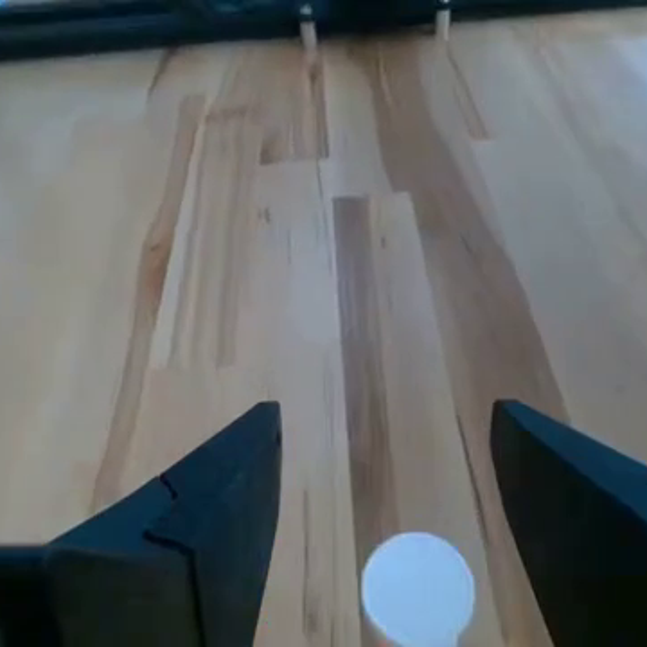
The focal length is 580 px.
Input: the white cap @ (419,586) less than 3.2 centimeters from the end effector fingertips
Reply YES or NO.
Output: NO
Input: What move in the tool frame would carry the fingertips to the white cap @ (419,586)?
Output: right: 0.8 centimeters, then down: 4.7 centimeters, then forward: 0.7 centimeters
